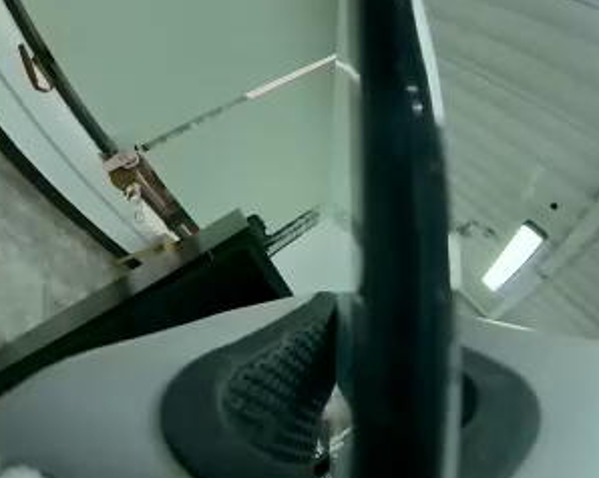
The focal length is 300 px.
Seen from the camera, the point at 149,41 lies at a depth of 1.40 m.
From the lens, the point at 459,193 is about 2.71 m away.
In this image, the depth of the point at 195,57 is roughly 1.61 m.
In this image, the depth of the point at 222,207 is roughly 2.73 m.
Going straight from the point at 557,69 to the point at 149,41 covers 2.37 m.
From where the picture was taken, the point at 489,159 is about 2.09 m away.
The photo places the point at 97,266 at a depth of 1.94 m.
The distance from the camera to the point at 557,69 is 1.15 m.
